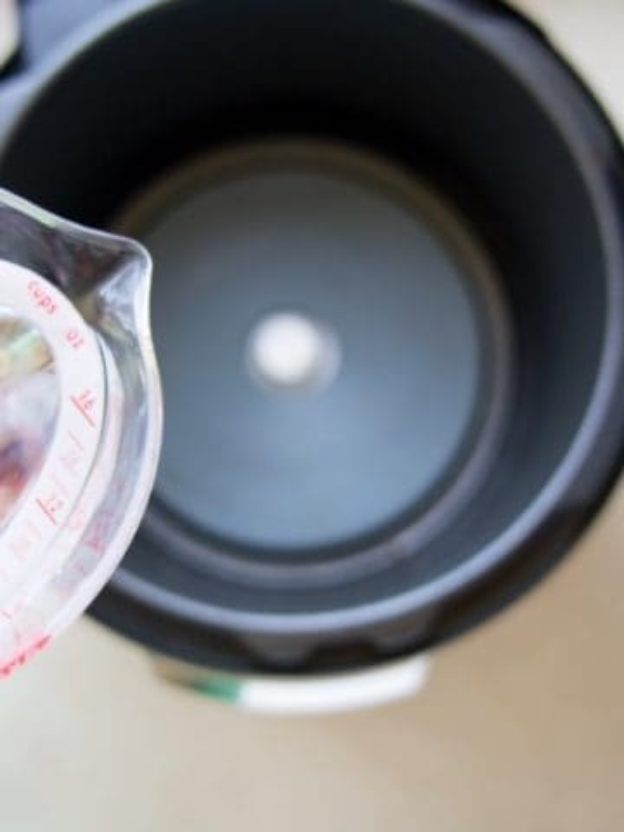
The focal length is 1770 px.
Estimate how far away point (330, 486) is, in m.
0.771
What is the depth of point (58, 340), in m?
0.623
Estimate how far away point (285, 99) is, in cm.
77.5
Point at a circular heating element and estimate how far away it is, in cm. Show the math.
Position in the image: (312, 345)
Edge pixels: (288, 144), (337, 543)
Apparent size = √((337 − 288)² + (543 − 144)²) = 402 px
True size ≈ 17.7 cm
Depth = focal length × true size / apparent size = 1770 × 17.7 / 402 = 77.9 cm
